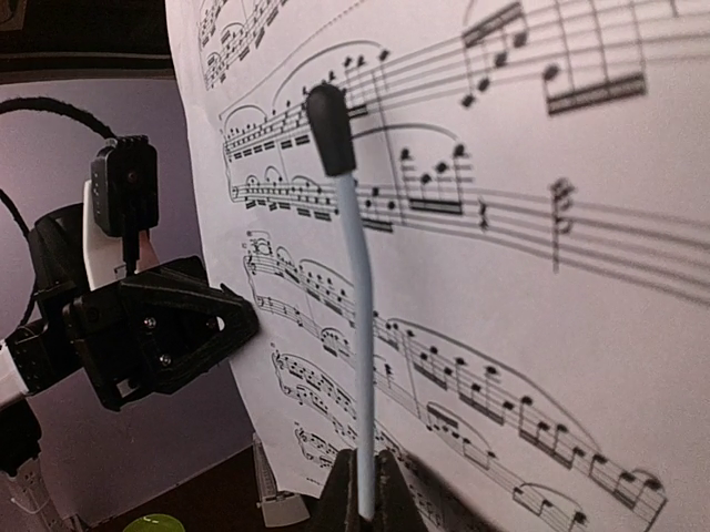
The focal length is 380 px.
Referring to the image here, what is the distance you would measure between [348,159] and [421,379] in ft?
0.18

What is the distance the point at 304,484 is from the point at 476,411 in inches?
6.40

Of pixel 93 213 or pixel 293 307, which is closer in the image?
pixel 293 307

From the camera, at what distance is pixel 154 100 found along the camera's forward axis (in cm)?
70.4

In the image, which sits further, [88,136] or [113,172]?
[88,136]

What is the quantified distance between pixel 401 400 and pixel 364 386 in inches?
0.93

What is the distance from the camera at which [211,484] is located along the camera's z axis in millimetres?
727

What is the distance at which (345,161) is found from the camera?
0.06 m

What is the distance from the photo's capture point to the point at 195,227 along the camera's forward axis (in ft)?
2.68

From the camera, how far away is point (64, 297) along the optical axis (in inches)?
8.96

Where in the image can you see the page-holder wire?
[357, 333]

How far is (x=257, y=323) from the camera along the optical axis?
0.16 metres

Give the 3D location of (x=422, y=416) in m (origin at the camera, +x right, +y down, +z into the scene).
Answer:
(0.016, 0.040, 0.092)

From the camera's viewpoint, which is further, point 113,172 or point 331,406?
point 113,172

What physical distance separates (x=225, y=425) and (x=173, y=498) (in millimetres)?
254

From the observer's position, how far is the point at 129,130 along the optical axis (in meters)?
0.67

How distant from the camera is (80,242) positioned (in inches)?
8.52

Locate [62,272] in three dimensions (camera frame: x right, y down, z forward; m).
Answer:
(-0.215, 0.006, 0.213)
